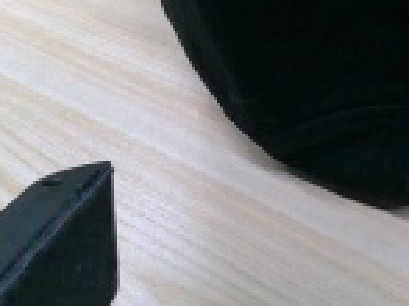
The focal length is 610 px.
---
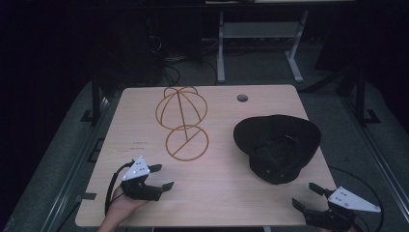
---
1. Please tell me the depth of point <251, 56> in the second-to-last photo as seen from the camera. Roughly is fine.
about 16 cm
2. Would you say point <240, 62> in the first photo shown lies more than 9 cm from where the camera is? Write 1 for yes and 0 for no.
1
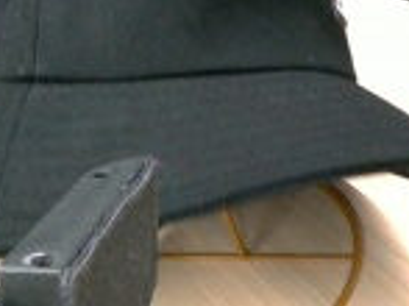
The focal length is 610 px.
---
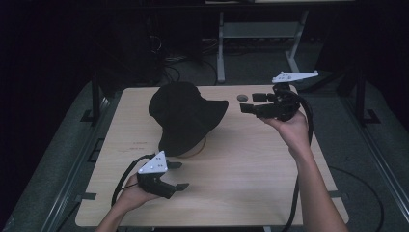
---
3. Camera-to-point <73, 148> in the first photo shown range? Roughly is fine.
about 21 cm
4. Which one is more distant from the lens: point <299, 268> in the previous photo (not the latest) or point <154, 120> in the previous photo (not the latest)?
point <299, 268> in the previous photo (not the latest)
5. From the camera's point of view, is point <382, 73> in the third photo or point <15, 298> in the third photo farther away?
point <382, 73> in the third photo
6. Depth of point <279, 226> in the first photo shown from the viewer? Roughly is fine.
about 17 cm
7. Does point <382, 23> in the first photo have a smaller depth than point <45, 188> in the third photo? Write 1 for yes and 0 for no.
1
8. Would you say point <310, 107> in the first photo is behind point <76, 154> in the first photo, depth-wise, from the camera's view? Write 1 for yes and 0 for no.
0
